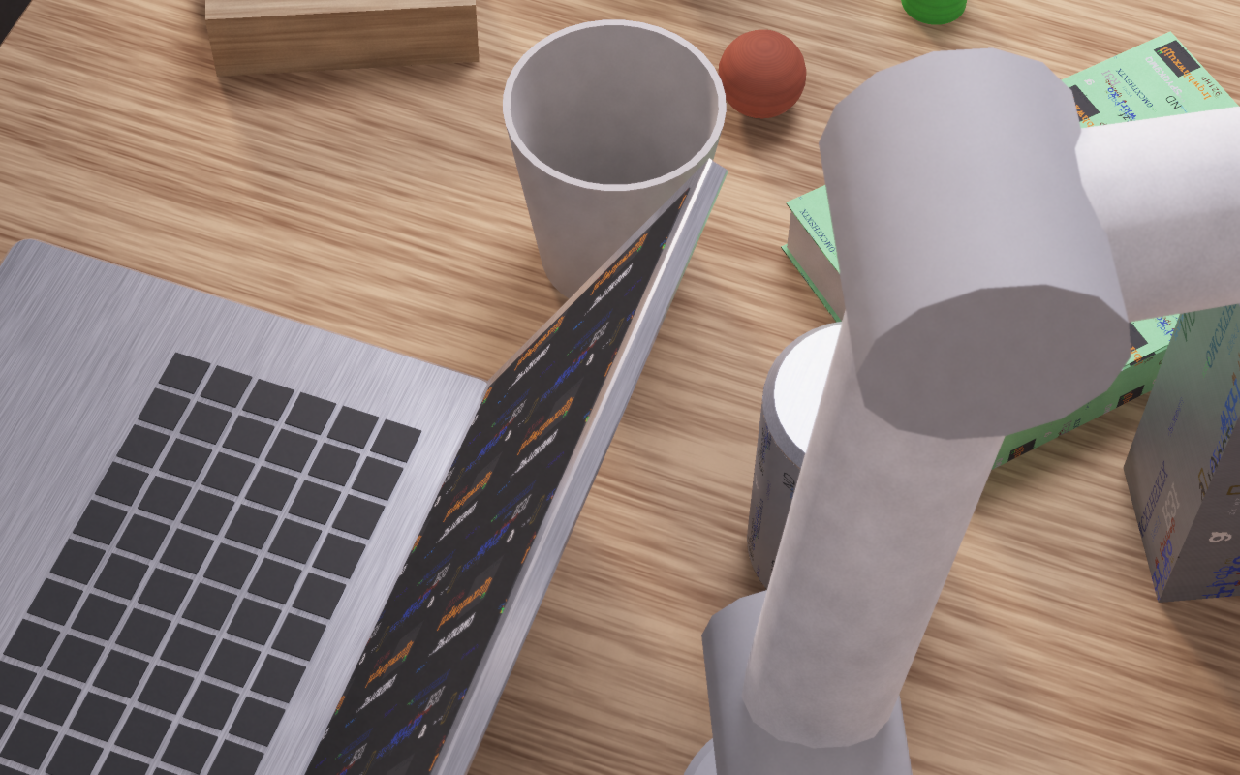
camera-to-cup at (606, 134) minus camera-to-point at (809, 388) in mm? ~155 millimetres
camera-to-point at (769, 533) minus camera-to-point at (760, 721) in mm? ~148 millimetres
From the camera, how far is the ball at (762, 74) in mm? ~1015 millimetres
So how far away from us is the point at (813, 110) in this picture in mm? ~1049 millimetres
Distance from the cup at (606, 134) to the ball at (762, 74) in mm? ~79 millimetres
Work out how far the point at (980, 560) is from the camera's viewpoint. Answer in mm. ~921 millimetres
How far do you reckon the point at (769, 533) is from the point at (980, 560) in mm? ~100 millimetres
